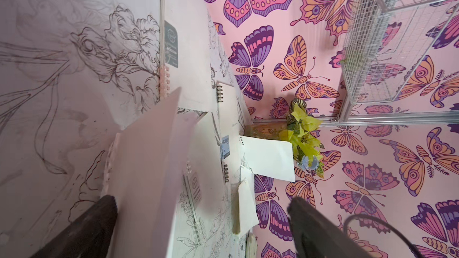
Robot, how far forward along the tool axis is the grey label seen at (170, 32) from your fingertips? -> 0.255m
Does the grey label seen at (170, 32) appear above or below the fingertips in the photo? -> above
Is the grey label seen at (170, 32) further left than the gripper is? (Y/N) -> Y
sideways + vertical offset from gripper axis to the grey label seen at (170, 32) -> 0.055m to the left, 0.053m up
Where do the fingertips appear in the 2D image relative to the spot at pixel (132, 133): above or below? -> below
